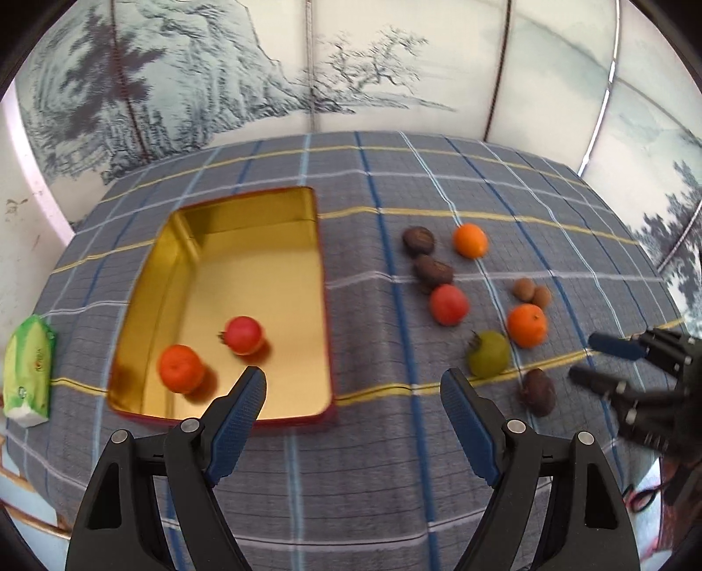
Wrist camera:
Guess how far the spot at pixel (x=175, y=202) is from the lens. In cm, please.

35.6 cm.

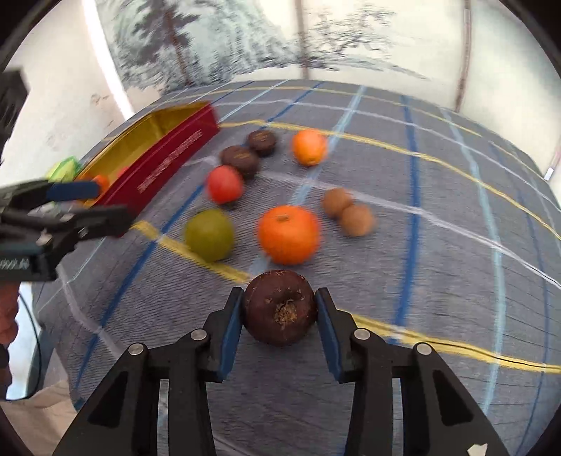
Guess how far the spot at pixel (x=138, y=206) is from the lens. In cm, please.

20.5 cm.

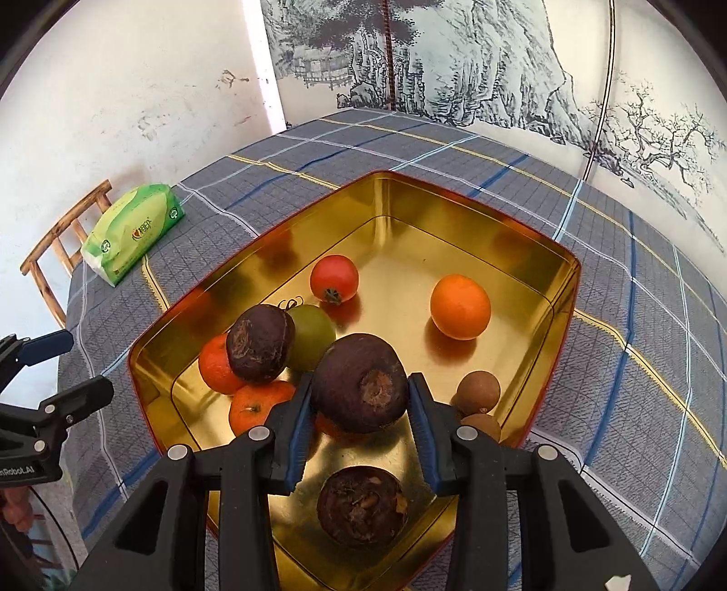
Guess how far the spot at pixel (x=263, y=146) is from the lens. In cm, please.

42.9 cm.

